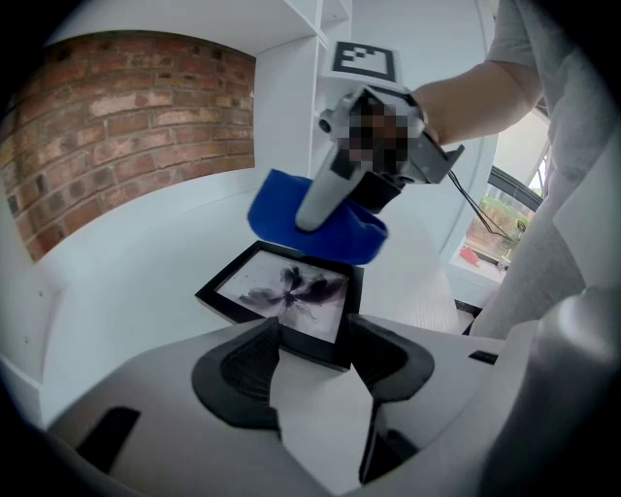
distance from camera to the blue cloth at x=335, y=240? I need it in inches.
5 in.

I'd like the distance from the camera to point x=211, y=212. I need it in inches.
13 in.

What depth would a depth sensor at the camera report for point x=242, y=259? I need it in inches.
7 in.

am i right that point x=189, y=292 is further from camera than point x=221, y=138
No.

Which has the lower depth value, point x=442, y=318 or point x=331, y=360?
Point x=331, y=360.

